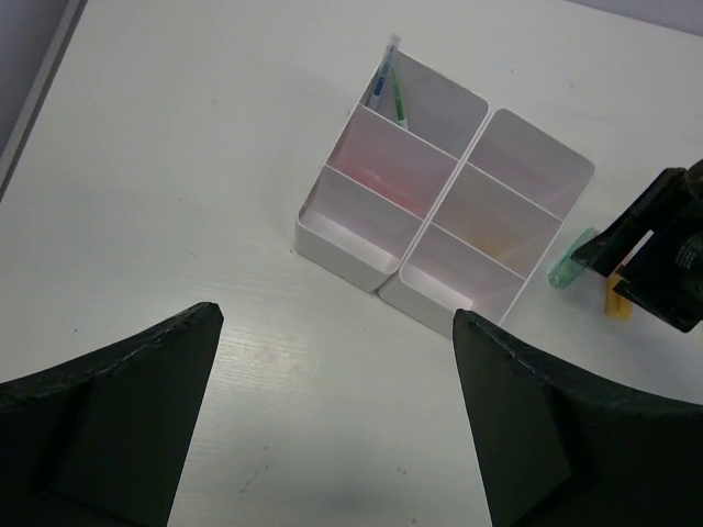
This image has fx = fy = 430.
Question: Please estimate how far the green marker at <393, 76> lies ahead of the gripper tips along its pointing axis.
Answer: About 0.259 m

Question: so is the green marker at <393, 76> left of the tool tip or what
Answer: No

